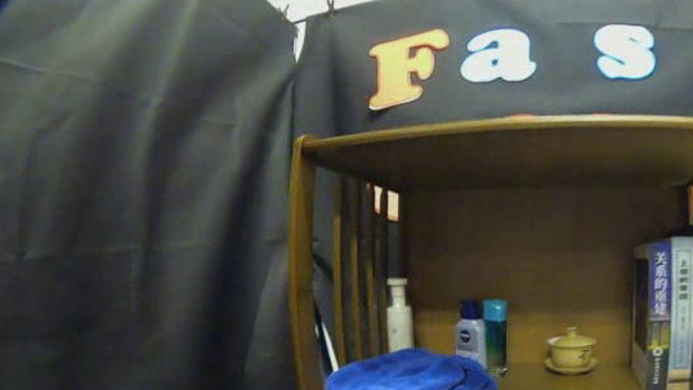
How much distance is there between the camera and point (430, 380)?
1.518 ft

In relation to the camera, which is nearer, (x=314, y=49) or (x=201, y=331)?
(x=201, y=331)

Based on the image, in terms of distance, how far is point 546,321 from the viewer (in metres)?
0.685

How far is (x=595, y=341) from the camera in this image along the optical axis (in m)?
0.567

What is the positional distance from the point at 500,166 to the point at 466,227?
222 mm

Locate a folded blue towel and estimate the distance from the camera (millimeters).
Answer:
(407, 388), 447 millimeters

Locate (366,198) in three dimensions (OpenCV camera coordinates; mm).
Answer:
(35, 8, 741)

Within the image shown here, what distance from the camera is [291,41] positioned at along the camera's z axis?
1.776 meters

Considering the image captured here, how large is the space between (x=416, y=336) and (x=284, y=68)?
1.339 m

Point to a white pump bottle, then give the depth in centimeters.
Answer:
(398,315), 71.5 centimeters

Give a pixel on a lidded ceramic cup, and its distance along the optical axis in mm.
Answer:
(572, 352), 568 mm

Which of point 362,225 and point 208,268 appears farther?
point 208,268

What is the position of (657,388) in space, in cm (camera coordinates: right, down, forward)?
(42.1, 30.9, 41.0)

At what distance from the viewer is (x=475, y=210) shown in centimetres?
80.4

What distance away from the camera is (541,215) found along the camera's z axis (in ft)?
2.418

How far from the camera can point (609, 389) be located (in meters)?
0.466

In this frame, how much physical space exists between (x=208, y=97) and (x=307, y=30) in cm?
78.0

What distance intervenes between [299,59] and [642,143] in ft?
5.168

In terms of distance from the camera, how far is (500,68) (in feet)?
4.288

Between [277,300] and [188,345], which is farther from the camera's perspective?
[277,300]
